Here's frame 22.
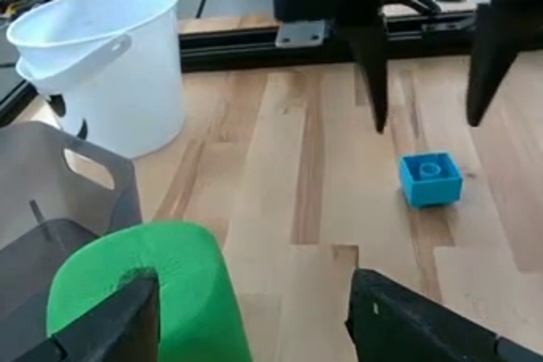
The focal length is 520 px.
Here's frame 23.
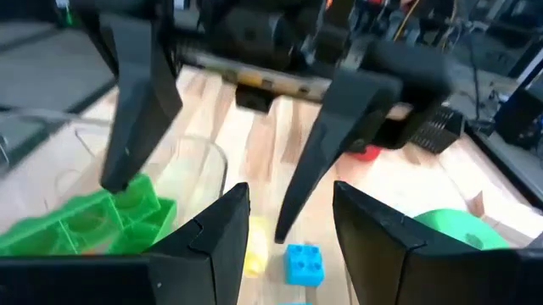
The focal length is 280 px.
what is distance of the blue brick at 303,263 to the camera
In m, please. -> 0.256
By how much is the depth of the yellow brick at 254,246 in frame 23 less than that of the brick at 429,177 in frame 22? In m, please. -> 0.049
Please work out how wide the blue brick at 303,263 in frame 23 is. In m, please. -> 0.037
